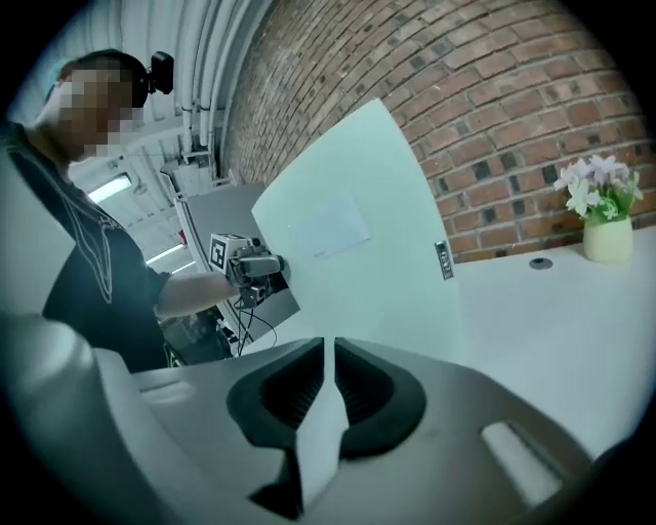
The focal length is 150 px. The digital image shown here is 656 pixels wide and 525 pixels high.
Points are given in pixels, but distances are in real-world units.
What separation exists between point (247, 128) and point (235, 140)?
37.9 cm

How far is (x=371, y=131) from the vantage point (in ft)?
0.383

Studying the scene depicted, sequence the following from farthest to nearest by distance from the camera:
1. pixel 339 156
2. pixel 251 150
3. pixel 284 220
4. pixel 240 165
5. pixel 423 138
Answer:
pixel 240 165 > pixel 251 150 > pixel 423 138 > pixel 284 220 > pixel 339 156

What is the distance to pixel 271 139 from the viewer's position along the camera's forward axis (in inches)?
30.67

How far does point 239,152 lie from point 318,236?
162.2 centimetres

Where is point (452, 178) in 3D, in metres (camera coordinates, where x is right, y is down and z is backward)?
(0.342, -0.229, -0.322)

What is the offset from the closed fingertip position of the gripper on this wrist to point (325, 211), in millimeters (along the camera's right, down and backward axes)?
(6, -111, -62)

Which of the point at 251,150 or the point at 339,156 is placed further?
the point at 251,150

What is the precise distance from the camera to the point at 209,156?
138.7cm

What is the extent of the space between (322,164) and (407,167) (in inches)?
3.54

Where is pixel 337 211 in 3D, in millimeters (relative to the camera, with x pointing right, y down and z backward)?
(12, -55, -160)

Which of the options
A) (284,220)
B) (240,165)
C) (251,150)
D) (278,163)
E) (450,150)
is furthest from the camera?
(240,165)

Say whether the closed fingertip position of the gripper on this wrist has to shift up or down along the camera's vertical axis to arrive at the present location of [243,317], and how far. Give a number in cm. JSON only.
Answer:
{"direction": "down", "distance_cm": 24.2}

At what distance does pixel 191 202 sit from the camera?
2.153 ft

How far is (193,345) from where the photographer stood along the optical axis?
1128mm

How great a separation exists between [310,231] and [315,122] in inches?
25.97

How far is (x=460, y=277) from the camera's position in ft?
1.089

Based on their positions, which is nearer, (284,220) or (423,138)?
(284,220)

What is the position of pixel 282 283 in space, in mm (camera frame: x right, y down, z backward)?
(-91, 42, -312)

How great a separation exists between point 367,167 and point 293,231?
0.403 feet

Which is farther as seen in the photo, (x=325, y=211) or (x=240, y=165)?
(x=240, y=165)

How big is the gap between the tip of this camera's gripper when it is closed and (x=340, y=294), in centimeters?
9.1

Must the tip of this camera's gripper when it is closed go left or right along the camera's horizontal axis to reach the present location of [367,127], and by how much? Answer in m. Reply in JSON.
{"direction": "right", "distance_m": 0.046}

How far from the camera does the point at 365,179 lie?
0.135 m

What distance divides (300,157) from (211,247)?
244 mm

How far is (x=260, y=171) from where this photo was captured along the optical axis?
3.355 feet

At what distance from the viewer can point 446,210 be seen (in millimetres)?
372
